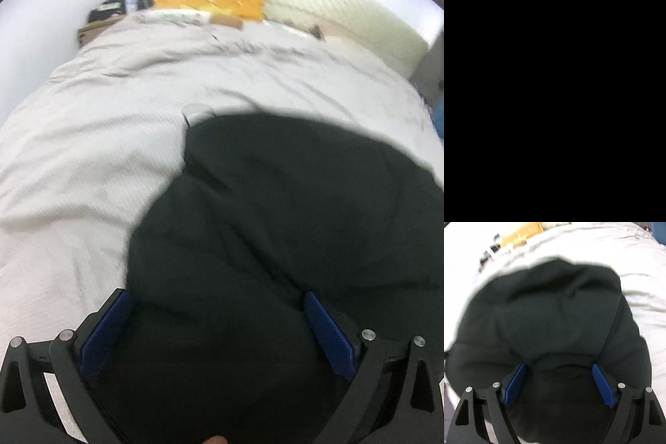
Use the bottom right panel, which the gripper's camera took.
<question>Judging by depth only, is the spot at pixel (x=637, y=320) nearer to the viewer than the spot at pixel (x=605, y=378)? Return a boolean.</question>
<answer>false</answer>
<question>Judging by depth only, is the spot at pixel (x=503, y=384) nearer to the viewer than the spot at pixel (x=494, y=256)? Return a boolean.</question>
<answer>true</answer>
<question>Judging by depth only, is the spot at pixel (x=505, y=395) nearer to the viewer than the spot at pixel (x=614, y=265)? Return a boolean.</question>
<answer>true</answer>
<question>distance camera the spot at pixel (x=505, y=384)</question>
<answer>7.5 cm</answer>
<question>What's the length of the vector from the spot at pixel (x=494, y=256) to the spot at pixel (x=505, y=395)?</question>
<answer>125.2 cm</answer>
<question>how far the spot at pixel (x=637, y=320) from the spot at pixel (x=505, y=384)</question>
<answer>25.6 cm</answer>
